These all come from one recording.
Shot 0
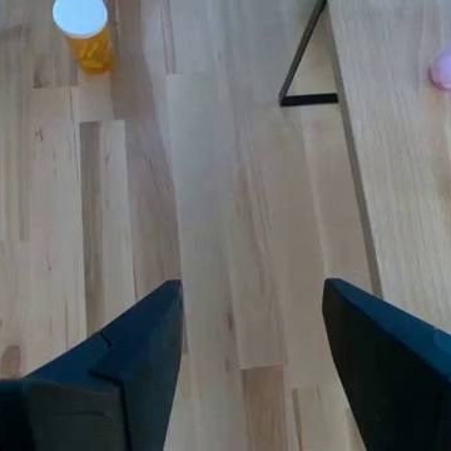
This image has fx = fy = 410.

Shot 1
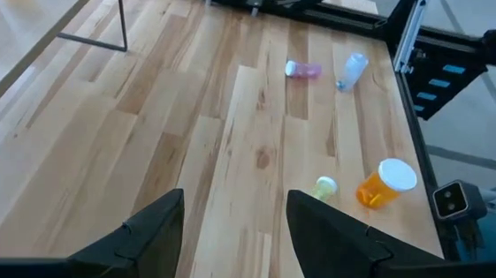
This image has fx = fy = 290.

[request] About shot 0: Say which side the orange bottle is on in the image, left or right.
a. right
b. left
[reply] b.
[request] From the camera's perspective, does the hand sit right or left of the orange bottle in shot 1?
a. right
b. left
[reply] b.
